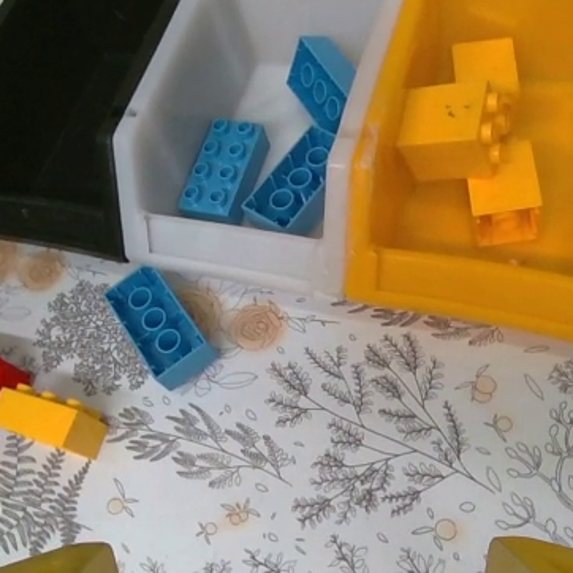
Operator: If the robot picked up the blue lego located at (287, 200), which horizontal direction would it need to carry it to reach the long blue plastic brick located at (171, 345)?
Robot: left
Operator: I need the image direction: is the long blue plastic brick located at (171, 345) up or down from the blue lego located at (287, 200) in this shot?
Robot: down
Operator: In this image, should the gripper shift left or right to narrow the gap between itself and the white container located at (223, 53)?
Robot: left
